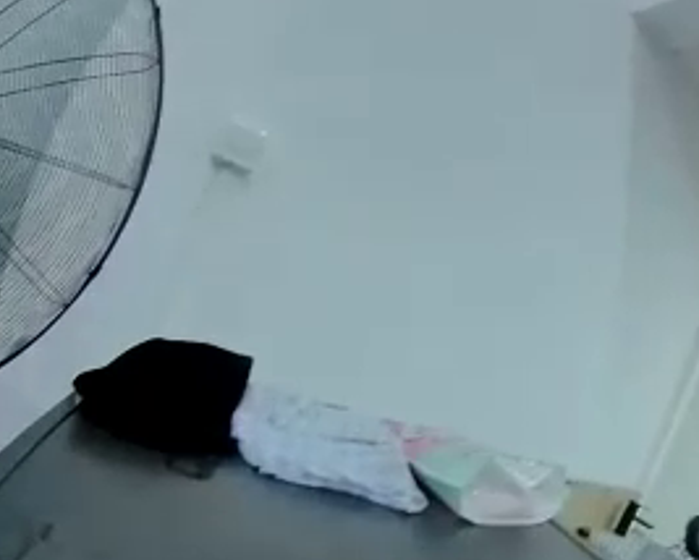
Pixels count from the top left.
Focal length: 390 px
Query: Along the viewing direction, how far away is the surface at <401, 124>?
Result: approximately 972 millimeters
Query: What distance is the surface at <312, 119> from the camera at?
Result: approximately 930 millimeters
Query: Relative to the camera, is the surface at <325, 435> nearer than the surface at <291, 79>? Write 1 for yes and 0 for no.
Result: 1
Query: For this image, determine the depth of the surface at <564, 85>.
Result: approximately 1068 millimeters
